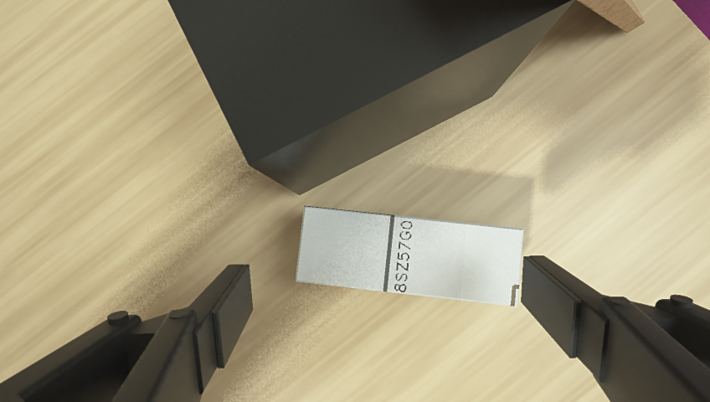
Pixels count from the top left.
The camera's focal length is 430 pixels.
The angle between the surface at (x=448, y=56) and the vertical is 89°.
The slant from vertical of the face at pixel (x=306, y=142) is 0°.
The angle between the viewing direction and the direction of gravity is 5°.
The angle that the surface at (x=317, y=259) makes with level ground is 0°.
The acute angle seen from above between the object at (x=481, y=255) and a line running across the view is 6°.
